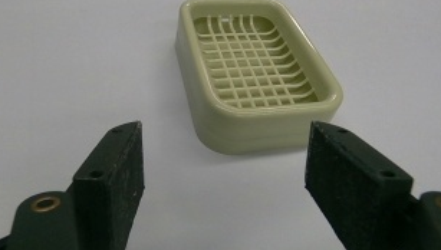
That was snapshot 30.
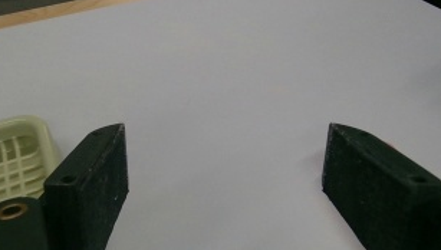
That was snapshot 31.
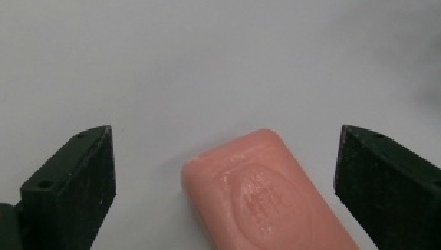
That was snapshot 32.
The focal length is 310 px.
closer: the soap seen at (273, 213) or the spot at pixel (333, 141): the soap seen at (273, 213)
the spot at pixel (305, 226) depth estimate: 132 mm
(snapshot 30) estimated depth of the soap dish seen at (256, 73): 224 mm
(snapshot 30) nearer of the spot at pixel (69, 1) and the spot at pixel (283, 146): the spot at pixel (283, 146)
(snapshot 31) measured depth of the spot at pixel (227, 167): 245 mm
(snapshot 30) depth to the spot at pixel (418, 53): 288 mm
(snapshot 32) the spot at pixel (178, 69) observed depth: 211 mm
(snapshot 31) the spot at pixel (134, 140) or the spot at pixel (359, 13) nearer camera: the spot at pixel (134, 140)
